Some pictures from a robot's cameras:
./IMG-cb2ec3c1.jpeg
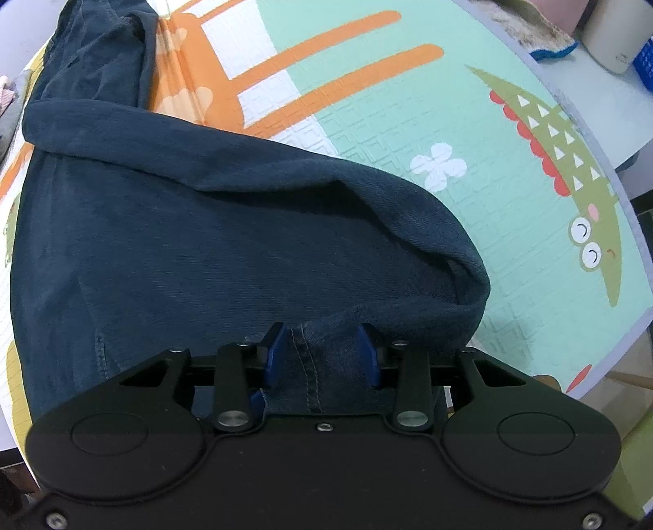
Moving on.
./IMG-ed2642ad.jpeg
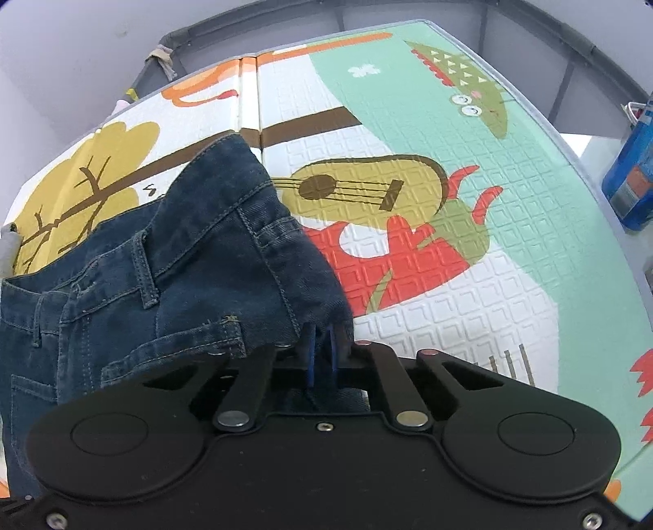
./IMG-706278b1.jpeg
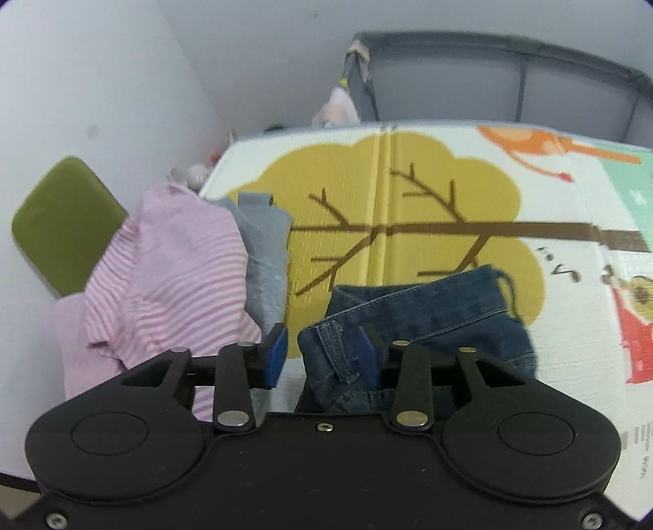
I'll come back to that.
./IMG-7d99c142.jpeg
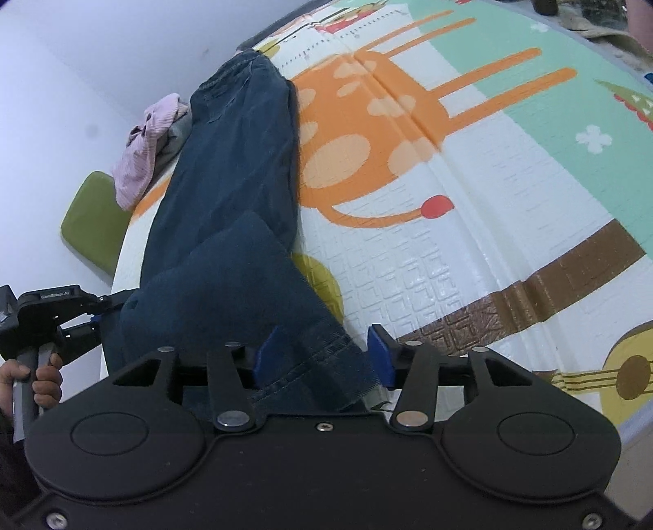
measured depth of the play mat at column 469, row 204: 21 cm.
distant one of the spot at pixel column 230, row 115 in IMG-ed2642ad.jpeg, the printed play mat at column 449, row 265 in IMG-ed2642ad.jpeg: The spot at pixel column 230, row 115 in IMG-ed2642ad.jpeg.
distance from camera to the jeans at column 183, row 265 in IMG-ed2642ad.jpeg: 19 cm.
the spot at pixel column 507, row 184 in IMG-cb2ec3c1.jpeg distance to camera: 18 cm.
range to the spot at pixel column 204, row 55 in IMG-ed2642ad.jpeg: 107 cm.
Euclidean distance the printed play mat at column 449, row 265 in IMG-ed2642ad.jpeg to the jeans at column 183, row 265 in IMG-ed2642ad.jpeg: 17 cm.
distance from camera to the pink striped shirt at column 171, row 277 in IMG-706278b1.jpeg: 24 cm.
